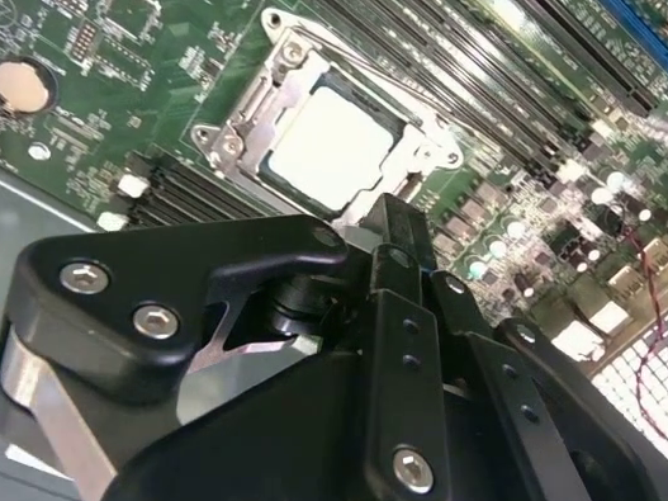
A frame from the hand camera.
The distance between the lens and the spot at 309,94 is twenty-one centimetres.
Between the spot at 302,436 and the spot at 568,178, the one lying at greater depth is the spot at 568,178.
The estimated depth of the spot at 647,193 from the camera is twenty-four centimetres.
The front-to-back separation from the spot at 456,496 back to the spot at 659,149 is sixteen centimetres.
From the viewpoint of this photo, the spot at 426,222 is sixteen centimetres away.
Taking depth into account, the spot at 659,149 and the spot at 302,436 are twenty-three centimetres apart.
